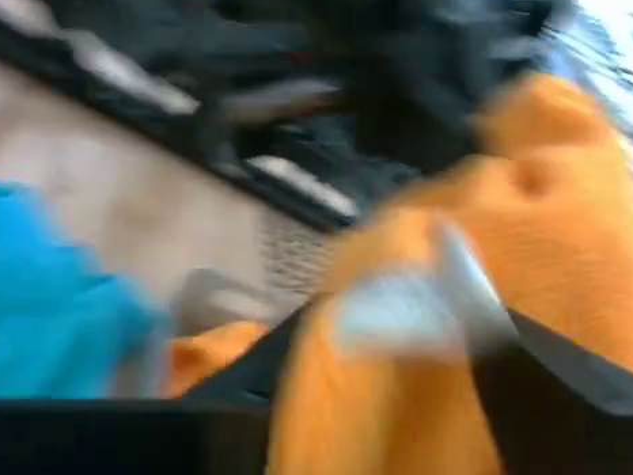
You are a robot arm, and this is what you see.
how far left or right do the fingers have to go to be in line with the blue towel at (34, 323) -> Measured left/right from the fingertips, the blue towel at (34, 323) sits 19.9 centimetres left.
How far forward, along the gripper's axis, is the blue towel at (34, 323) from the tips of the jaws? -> Moving straight along its axis, the tool tip reaches the level of the blue towel at (34, 323) after 12.1 centimetres.
